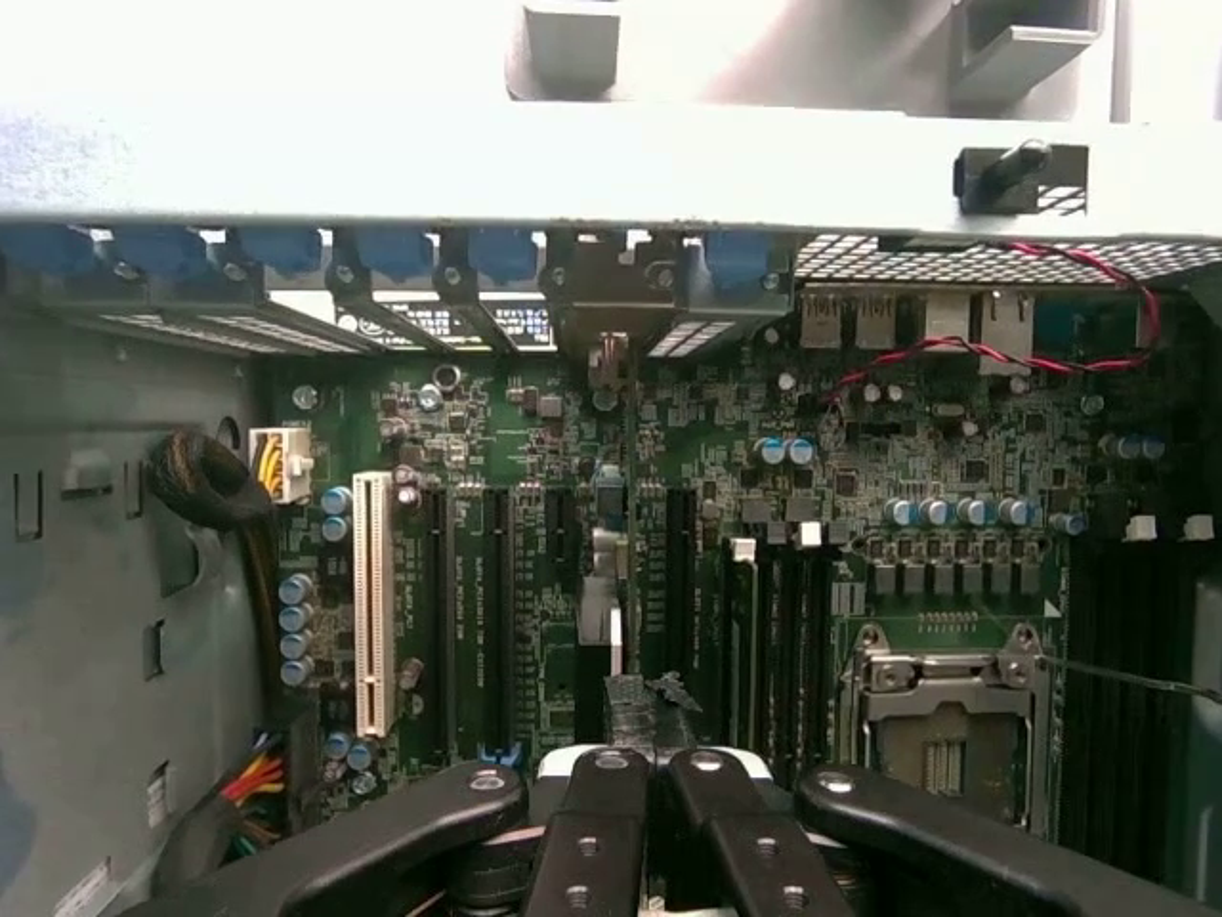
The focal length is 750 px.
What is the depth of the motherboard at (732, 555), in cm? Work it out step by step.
Real size ≈ 27.4 cm
Opposite edges: (281, 541), (1069, 567)
Size in pixels = √((1069 - 281)² + (567 - 541)²) = 788 px
Depth = focal length × real size / size in pixels = 750 × 27.4 / 788 = 26.1 cm
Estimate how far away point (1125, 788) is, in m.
0.268
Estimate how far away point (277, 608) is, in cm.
25.2
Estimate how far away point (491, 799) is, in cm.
9.7
